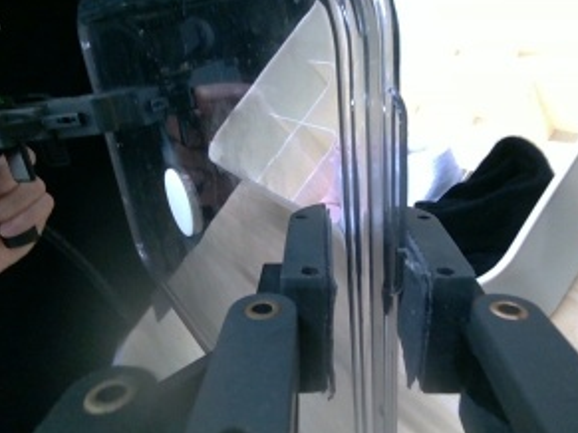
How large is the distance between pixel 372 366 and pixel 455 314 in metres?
0.026

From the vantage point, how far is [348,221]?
90 millimetres

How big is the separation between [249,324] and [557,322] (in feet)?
0.634

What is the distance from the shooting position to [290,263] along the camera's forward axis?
0.081 m

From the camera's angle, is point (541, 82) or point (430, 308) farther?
point (541, 82)

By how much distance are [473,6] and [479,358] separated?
0.301 metres

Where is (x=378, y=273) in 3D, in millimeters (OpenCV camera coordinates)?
(19, 12, 90)

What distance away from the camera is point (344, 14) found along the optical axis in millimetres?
76

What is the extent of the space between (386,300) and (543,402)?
0.042 meters

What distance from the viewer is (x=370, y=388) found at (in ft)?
0.302

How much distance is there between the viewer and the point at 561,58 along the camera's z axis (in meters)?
0.270

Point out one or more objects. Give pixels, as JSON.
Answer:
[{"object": "lid", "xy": [229, 96]}]

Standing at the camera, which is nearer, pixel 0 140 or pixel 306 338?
pixel 306 338

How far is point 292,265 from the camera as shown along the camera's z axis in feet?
0.265

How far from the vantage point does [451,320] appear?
7.4cm

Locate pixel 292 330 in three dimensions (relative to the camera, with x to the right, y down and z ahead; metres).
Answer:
(0.001, 0.017, 0.065)

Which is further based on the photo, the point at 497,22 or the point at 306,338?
the point at 497,22

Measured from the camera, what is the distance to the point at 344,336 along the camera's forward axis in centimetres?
9.5
